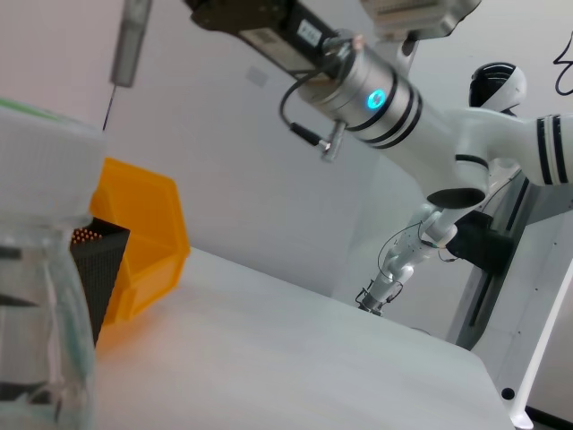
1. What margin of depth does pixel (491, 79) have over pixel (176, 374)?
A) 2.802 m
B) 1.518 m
B)
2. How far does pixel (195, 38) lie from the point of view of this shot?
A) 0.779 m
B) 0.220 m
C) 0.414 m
A)
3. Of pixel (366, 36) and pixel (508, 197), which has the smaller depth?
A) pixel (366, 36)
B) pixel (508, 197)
A)
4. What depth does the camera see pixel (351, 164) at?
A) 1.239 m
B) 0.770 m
B)
